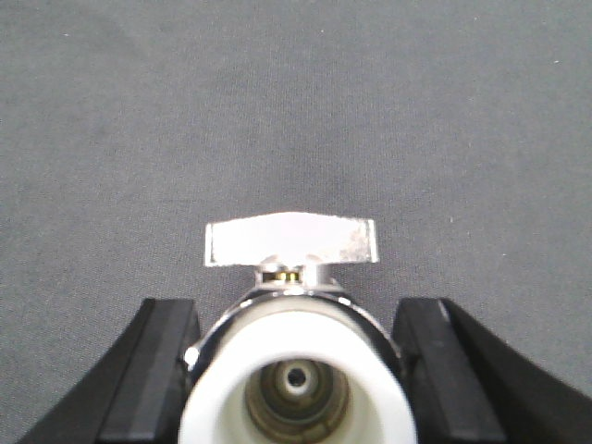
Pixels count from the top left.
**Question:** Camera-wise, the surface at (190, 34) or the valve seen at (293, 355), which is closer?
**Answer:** the valve seen at (293, 355)

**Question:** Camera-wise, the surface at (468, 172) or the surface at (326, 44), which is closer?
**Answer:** the surface at (468, 172)

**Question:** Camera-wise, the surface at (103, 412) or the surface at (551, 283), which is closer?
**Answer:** the surface at (103, 412)

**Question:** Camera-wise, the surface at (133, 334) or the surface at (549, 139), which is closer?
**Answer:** the surface at (133, 334)

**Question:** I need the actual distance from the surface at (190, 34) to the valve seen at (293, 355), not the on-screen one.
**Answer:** 46.7 cm

